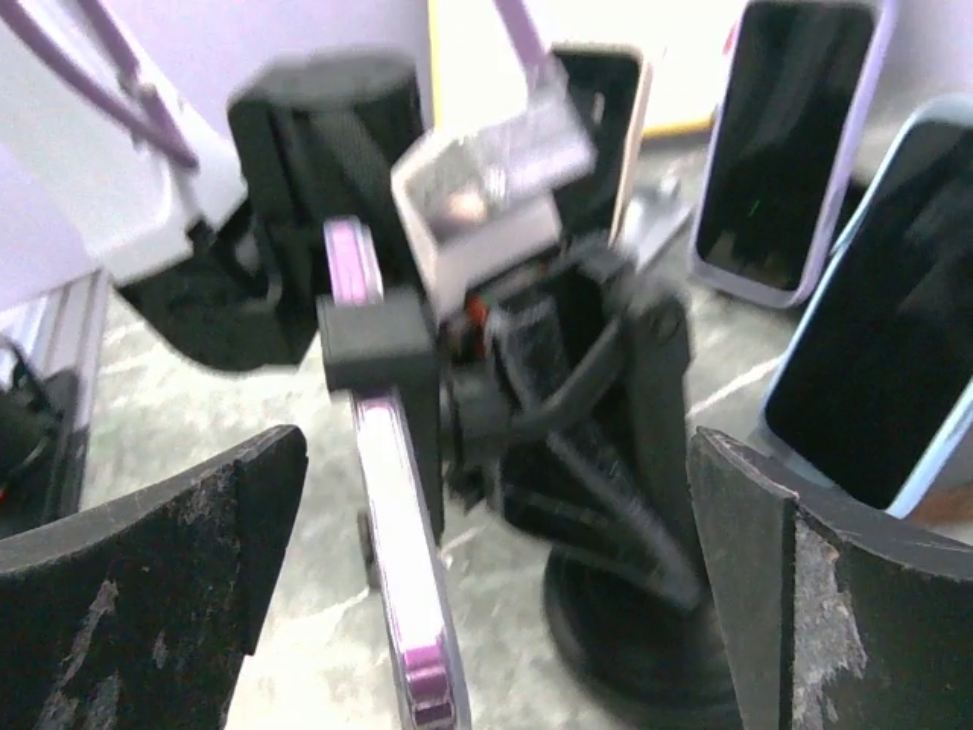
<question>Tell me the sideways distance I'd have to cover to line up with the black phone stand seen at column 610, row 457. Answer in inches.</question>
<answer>1.4 in right</answer>
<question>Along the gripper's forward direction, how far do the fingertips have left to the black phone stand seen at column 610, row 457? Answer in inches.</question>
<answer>1.5 in</answer>
